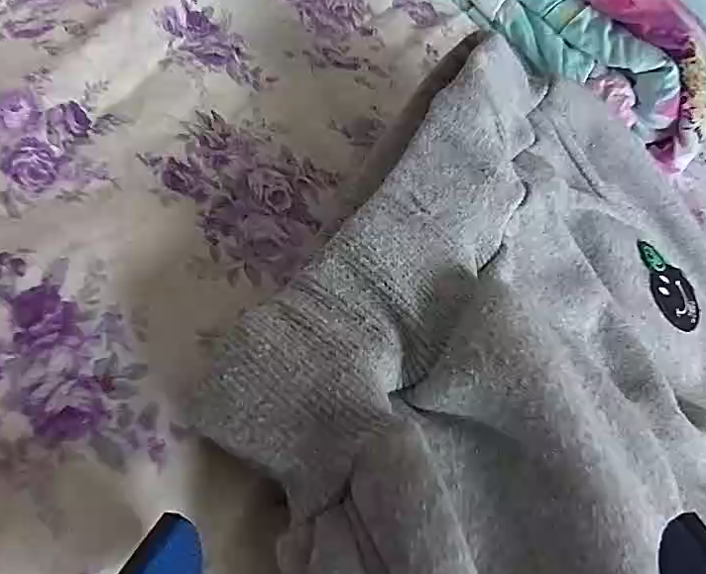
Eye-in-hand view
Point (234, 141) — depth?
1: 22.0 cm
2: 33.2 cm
1
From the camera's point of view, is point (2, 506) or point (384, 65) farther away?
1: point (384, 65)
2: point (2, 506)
1
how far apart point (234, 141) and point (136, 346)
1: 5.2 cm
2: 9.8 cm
2
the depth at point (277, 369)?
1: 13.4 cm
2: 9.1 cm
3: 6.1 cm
1
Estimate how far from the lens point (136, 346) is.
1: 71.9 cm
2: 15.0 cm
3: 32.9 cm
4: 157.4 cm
2
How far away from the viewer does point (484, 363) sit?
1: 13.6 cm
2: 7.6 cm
1
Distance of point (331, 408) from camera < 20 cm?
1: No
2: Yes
2
